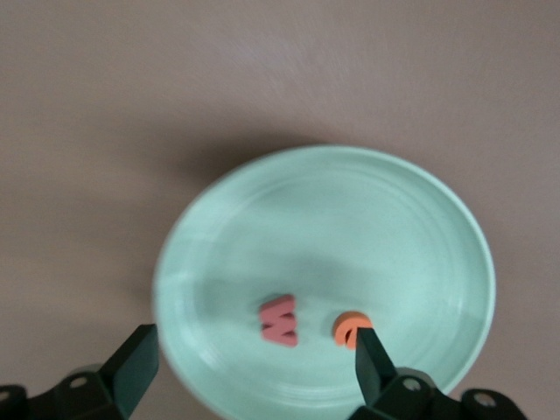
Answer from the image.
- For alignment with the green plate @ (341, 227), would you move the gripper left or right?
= right
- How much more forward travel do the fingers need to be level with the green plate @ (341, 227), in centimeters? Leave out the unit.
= 4.7
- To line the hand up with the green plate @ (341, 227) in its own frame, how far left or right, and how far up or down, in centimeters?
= 4.7 right and 4.4 up
